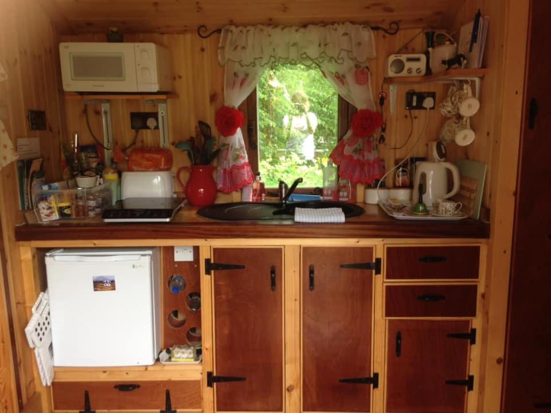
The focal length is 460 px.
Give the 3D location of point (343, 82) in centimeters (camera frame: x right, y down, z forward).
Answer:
(36, -65, 242)

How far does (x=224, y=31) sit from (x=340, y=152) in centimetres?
88

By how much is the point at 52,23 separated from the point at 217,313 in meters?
1.69

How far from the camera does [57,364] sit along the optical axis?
7.04ft

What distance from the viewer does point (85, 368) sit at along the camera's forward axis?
2156 mm

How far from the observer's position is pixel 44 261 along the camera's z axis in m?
2.19

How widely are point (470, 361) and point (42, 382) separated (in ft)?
6.39

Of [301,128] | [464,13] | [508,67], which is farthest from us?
[301,128]

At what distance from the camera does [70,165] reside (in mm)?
2396

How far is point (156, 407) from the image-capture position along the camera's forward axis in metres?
2.18

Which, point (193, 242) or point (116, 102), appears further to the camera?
point (116, 102)

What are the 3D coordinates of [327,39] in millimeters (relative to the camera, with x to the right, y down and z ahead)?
(267, -860, 2379)

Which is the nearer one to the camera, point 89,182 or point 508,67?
point 508,67

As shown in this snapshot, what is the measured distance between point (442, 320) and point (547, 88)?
1.05m

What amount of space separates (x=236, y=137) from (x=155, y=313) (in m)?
0.99

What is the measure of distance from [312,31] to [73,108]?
1.36 metres

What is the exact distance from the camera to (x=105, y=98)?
94.9 inches

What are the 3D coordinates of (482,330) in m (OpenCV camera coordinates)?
(0.92, 0.55, 2.05)

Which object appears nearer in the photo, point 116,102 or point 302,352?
point 302,352

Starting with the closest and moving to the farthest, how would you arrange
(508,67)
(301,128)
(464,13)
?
(508,67) < (464,13) < (301,128)

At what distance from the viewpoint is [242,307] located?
6.87 ft

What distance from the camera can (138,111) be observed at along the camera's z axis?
2551 millimetres

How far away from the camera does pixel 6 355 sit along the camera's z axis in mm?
1985
